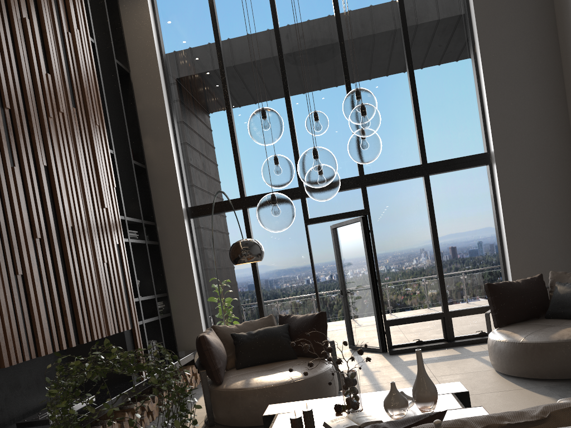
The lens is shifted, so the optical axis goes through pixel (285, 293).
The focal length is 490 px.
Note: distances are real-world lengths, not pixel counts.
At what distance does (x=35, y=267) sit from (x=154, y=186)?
336cm

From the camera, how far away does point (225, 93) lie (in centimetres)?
695

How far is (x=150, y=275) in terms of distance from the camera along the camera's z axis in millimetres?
6589

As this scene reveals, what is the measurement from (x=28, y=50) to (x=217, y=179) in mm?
3149

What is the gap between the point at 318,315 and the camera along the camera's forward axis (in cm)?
516

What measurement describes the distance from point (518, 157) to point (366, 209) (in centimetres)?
204

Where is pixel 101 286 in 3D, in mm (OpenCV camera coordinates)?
(-1849, -67, 4896)

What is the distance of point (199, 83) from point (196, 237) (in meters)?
2.23

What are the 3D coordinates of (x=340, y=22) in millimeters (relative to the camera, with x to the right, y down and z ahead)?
(751, -3714, 6675)

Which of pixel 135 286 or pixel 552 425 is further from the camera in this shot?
pixel 135 286

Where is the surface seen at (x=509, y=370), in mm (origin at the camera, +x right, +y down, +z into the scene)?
(2173, 750, 4725)

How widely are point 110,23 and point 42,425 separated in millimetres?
5749

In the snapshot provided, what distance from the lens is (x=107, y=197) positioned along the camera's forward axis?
5304 mm

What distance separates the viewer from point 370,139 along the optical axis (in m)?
3.30

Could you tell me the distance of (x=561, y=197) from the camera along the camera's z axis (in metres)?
6.29

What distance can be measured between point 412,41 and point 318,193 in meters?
4.77

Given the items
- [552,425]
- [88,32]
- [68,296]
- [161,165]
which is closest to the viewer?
[552,425]

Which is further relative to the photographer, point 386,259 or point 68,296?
point 386,259

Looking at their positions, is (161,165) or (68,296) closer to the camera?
(68,296)

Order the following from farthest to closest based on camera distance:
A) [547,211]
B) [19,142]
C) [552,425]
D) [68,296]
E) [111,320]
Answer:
[547,211] → [111,320] → [68,296] → [19,142] → [552,425]

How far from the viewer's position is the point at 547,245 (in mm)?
6355

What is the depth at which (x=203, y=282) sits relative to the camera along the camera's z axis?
7279 millimetres

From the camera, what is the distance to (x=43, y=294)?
4015 millimetres
